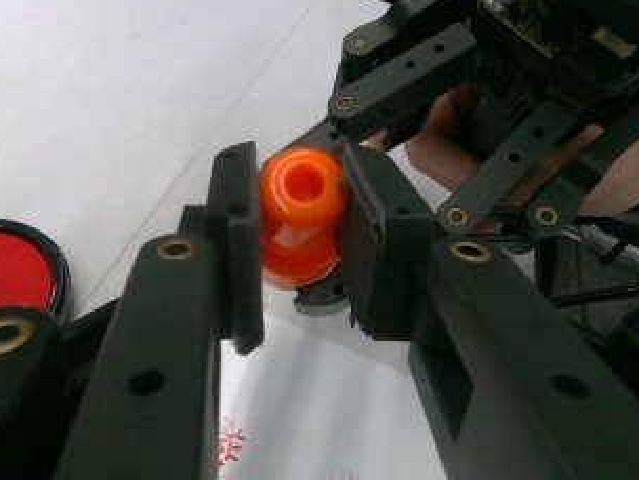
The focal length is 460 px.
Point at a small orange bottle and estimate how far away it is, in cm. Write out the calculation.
Pixel: (301, 201)
Edges: (302, 148), (302, 285)
Size in the image = 285 − 148 = 137 px
True size ≈ 3.1 cm
Distance from the camera = focal length × true size ÷ size in the image = 460 × 3.1 ÷ 137 = 10.4 cm
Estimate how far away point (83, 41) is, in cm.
29.0
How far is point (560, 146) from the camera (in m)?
0.134
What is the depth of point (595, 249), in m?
1.317
